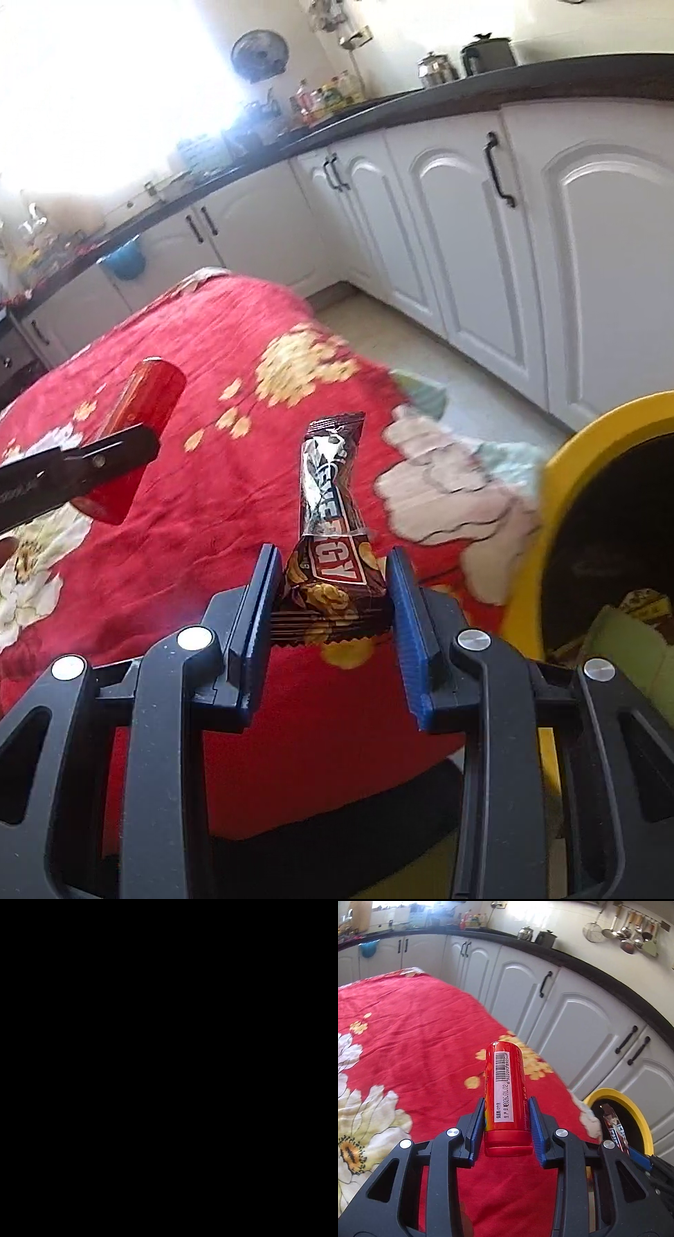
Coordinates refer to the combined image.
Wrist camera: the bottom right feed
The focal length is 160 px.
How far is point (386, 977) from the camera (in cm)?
33.9
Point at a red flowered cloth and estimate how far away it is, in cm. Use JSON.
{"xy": [402, 1025], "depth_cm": 21.2}
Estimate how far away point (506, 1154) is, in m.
0.088
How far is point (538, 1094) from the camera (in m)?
0.193
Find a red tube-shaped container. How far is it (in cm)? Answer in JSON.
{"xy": [505, 1092], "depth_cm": 10.8}
